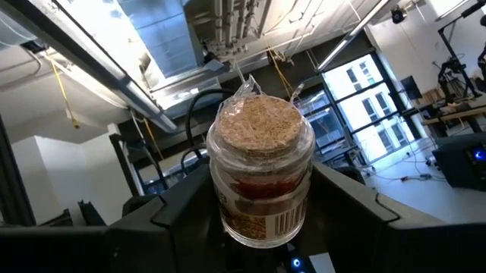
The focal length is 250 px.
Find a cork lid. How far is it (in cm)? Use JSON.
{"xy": [260, 120], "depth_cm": 8.4}
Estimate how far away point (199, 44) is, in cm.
261.0
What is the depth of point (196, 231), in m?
0.079
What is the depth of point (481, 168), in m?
2.531
